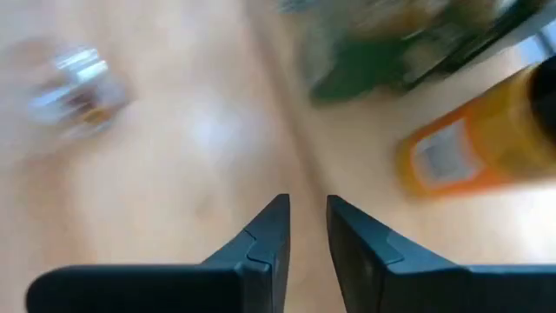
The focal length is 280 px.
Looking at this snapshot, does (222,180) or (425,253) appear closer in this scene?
(425,253)

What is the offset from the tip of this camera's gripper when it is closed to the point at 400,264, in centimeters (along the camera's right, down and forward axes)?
(1.3, 0.3, -5.2)

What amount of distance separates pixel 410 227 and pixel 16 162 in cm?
26.5

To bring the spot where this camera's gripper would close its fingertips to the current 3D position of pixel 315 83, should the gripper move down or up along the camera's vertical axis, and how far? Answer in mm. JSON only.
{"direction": "up", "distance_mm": 62}

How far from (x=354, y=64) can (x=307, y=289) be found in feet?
0.50

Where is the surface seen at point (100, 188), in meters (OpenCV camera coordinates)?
(-0.127, 0.021, 0.195)

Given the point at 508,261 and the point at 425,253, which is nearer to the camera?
the point at 425,253

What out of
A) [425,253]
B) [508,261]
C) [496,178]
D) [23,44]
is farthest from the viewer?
[23,44]

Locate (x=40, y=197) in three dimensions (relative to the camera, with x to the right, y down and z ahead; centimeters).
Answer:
(-16.3, 2.6, 18.7)

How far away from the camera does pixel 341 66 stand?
0.461ft

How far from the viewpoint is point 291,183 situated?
0.22m

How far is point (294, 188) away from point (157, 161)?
103mm

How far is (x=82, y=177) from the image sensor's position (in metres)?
0.19

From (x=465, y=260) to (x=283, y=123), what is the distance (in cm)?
15.6

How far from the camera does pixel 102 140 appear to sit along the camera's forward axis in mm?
203

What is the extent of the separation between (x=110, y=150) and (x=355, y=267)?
0.640 ft

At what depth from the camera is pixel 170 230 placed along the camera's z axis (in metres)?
0.20

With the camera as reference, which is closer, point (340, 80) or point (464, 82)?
point (340, 80)

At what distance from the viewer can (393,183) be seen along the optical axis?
7.14 inches

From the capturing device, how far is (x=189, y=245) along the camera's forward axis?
195 millimetres

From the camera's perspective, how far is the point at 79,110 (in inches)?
6.95

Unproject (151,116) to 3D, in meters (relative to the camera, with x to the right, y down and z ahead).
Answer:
(-0.100, -0.032, 0.213)

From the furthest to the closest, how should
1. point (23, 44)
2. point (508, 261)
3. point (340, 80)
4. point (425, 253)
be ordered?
point (23, 44)
point (508, 261)
point (340, 80)
point (425, 253)

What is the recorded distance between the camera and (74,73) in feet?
0.52

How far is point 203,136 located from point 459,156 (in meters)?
0.17

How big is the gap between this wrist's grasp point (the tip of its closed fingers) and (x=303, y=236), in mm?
107

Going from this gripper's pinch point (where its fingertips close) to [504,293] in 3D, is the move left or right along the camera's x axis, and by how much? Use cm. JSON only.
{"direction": "right", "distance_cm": 1.8}
